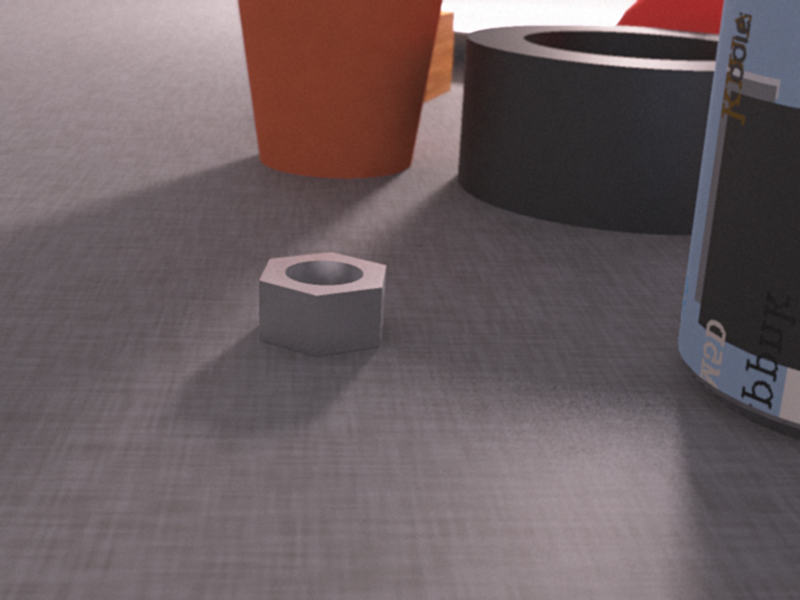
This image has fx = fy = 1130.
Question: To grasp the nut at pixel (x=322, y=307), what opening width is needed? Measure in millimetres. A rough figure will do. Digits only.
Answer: 26

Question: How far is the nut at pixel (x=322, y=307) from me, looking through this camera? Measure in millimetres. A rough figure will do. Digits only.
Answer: 230

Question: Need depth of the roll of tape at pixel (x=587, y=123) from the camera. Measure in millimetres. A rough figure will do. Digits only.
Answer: 326

